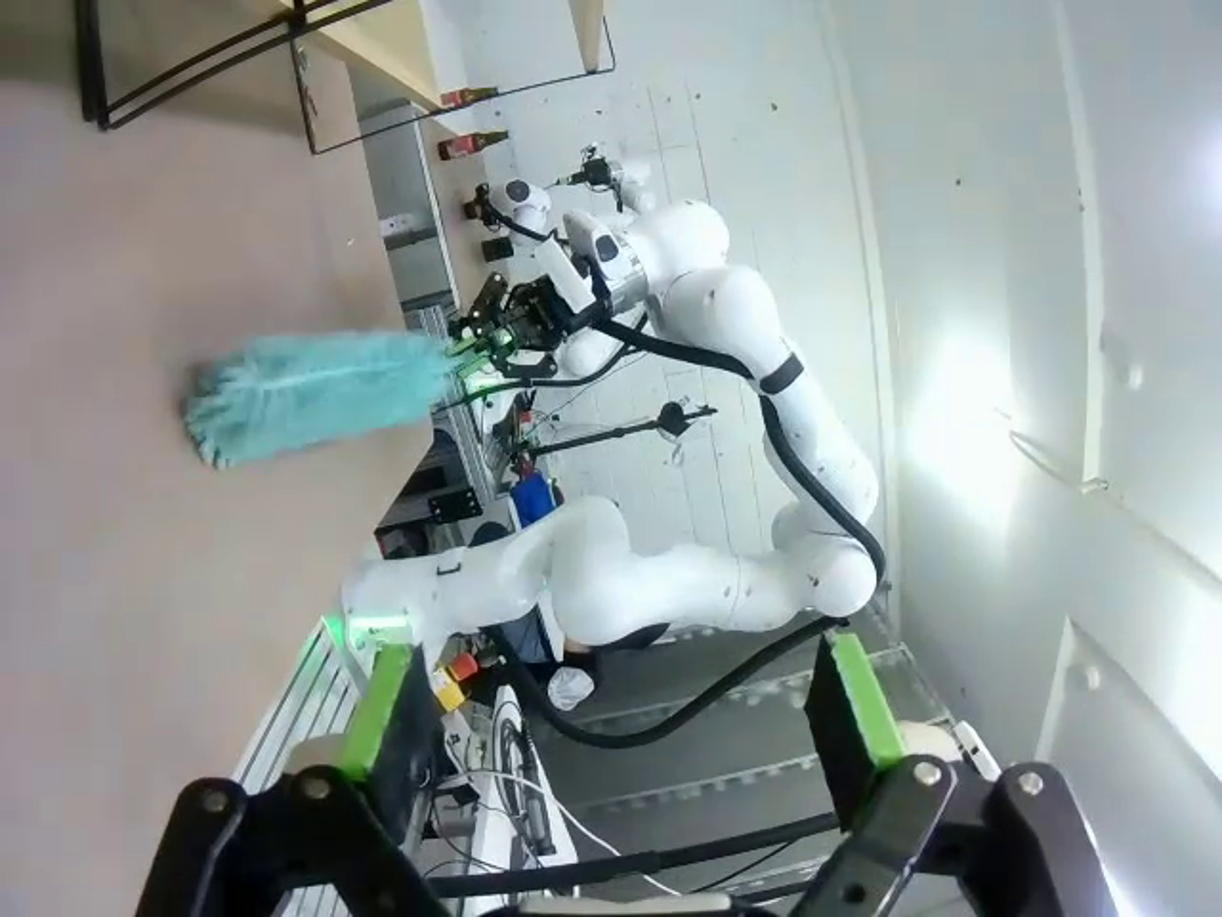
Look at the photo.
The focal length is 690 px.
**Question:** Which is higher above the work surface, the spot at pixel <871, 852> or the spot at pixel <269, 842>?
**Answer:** spot at pixel <871, 852>

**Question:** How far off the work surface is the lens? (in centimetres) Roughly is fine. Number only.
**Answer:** 30

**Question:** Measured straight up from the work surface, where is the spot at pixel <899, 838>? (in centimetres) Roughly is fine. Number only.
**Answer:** 32

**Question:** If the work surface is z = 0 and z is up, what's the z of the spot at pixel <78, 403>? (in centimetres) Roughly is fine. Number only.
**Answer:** 0

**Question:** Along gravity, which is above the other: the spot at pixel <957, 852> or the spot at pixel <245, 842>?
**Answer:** spot at pixel <957, 852>

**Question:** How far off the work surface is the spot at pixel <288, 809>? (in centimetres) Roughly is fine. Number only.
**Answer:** 23

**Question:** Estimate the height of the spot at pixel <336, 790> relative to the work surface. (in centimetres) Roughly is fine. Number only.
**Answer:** 24

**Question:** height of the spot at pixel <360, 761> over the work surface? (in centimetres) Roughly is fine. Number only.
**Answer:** 24

